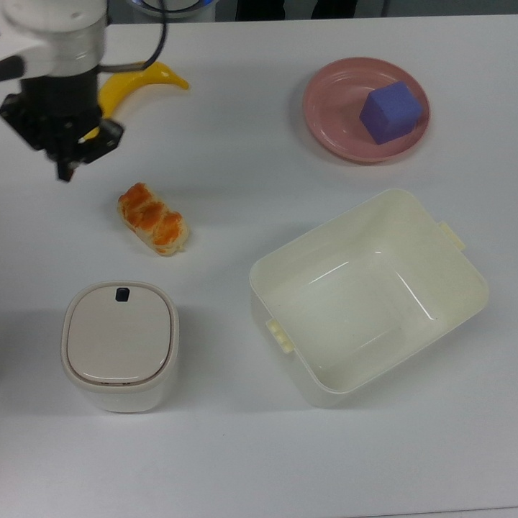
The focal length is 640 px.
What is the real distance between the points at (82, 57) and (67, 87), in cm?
3.9
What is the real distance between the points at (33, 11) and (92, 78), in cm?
9.4
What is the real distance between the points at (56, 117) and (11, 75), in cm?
10.8
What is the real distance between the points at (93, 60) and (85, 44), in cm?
2.2
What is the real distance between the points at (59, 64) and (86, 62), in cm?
2.4
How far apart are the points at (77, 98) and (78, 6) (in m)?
0.101
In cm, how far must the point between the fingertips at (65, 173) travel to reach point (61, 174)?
1.4
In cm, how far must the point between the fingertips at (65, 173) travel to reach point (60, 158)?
3.7
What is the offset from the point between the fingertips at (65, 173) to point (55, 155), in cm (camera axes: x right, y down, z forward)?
0.0, -1.4, -4.2
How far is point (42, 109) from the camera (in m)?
0.596
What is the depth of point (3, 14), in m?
0.531
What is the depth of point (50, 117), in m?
0.636
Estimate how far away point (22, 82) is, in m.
0.587
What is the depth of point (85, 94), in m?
0.592
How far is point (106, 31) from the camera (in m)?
0.554
